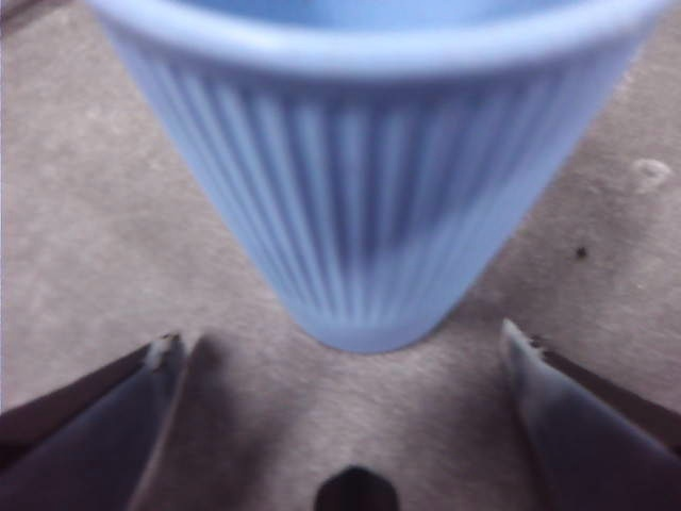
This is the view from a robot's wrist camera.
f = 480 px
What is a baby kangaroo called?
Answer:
A joey
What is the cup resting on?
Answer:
The cup is on a grey-brown, worn-looking surface.
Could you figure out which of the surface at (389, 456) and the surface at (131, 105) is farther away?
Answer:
The surface at (131, 105).
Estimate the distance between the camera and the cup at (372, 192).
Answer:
Around 2.1 inches.
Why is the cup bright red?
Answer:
The cup isn't red; it is light blue.
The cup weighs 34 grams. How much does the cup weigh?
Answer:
The cup weighs 34 grams.
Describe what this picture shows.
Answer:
A light blue ribbed cup stands on a worn grey-brown surface, with the two fingers of a gripper on either side of the view.
